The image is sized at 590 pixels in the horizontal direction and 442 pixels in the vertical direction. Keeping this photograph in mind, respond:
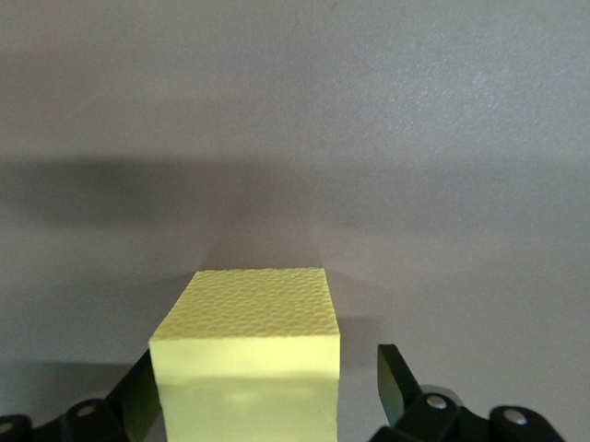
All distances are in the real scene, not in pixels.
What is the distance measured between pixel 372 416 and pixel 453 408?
0.100 meters

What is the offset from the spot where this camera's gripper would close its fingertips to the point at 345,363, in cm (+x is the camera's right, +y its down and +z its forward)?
(3.5, 1.2, 1.7)

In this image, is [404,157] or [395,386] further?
[404,157]

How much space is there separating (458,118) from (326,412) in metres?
0.129

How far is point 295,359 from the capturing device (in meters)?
0.111

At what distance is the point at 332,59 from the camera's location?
14.8 centimetres

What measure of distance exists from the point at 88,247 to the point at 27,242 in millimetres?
28

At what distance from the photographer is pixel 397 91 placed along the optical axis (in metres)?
0.151

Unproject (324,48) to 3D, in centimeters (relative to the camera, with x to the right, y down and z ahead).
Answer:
(1.1, -7.2, 14.7)

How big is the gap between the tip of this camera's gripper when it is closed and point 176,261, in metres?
0.062

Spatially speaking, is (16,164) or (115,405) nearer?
(115,405)

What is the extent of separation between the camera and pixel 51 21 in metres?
0.144

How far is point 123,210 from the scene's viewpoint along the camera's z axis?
162mm

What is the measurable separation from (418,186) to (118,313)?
15.5 centimetres

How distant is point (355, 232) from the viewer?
0.542 ft

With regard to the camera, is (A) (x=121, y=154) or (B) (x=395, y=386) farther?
(A) (x=121, y=154)

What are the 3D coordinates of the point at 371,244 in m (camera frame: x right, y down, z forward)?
(0.035, 0.010, 0.167)

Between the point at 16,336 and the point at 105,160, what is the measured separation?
0.102 metres

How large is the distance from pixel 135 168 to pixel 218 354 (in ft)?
0.306

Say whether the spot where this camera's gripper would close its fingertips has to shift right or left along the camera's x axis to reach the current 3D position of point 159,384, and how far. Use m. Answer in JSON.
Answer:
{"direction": "left", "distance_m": 0.033}

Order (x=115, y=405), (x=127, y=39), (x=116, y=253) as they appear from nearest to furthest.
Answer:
(x=115, y=405)
(x=127, y=39)
(x=116, y=253)

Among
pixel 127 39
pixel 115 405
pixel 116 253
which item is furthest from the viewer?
pixel 116 253

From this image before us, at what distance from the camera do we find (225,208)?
0.162 metres

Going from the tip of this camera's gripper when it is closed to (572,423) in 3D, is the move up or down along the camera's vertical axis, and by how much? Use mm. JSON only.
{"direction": "down", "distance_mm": 48}

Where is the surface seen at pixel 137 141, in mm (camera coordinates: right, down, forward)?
(-70, -36, 155)

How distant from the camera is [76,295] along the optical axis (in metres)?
0.171

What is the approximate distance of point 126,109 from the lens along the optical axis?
0.499ft
